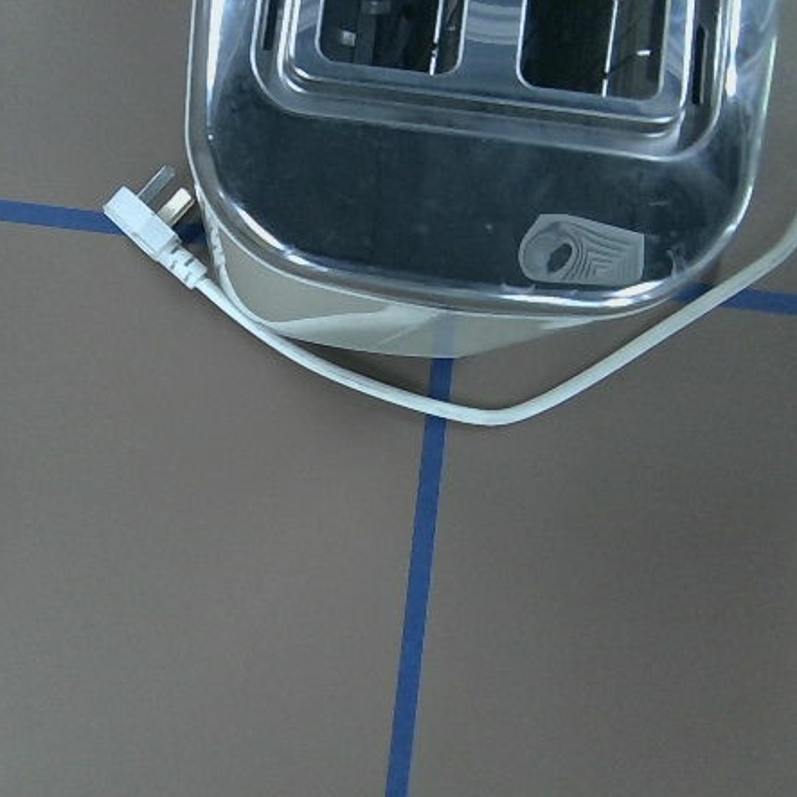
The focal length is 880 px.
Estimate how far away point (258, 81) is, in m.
0.219
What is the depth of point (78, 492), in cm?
39.5
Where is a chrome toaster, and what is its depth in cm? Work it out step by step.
Position in the image: (472, 96)
Edge pixels: (189, 144), (760, 144)
Size in the image = 760 - 189 = 571 px
True size ≈ 14.4 cm
Distance from the camera = focal length · true size / size in the image = 880 · 14.4 / 571 = 22.2 cm
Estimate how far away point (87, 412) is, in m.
0.398
